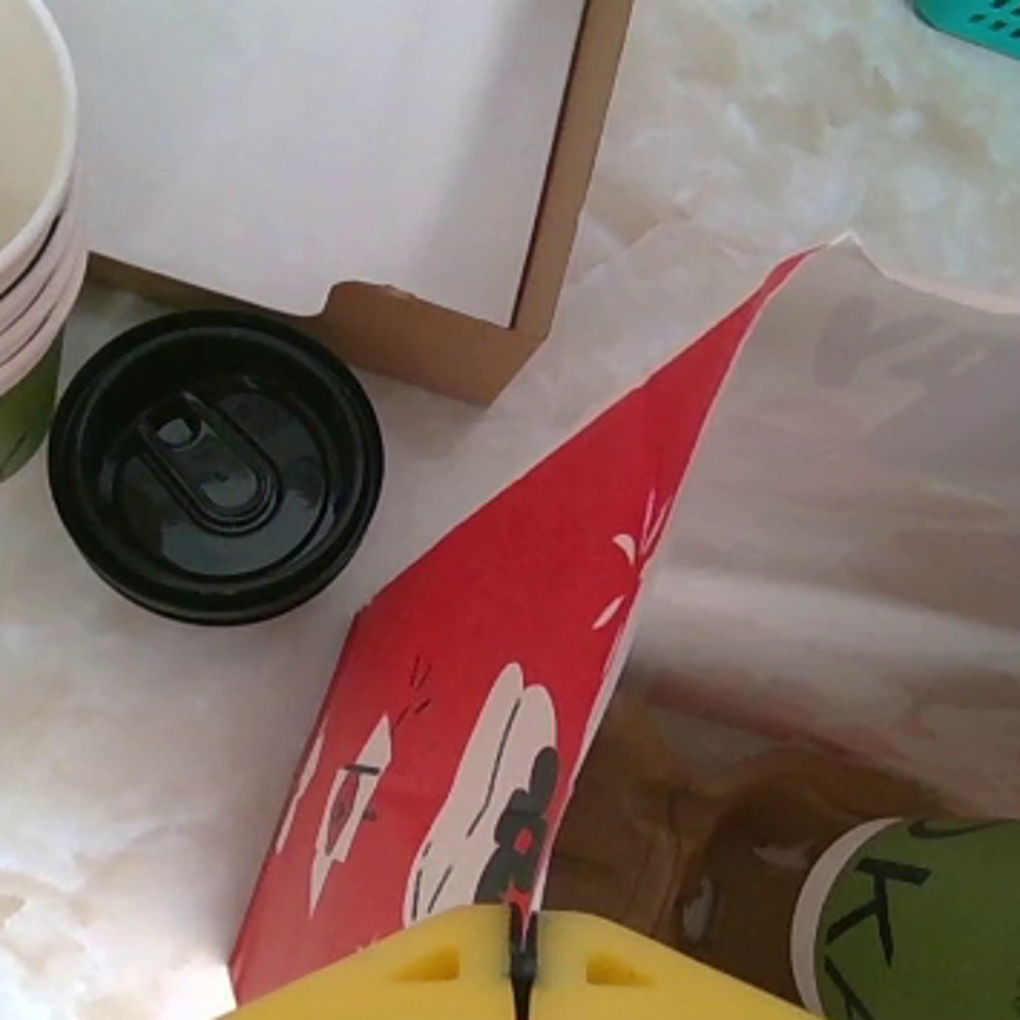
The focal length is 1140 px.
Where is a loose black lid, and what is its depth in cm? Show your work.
Pixel: (216, 464)
Edges: (50, 468), (383, 468)
Span in the image = 383 − 50 = 333 px
Actual span ≈ 8.9 cm
Depth = focal length × actual span / span in the image = 1140 × 8.9 / 333 = 30.5 cm
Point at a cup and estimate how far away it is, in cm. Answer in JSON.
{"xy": [949, 963], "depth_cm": 21.5}
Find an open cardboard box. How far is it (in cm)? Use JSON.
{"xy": [306, 90], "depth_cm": 37.0}
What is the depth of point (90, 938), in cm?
30.7
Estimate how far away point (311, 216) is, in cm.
36.2
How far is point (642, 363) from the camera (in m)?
0.402
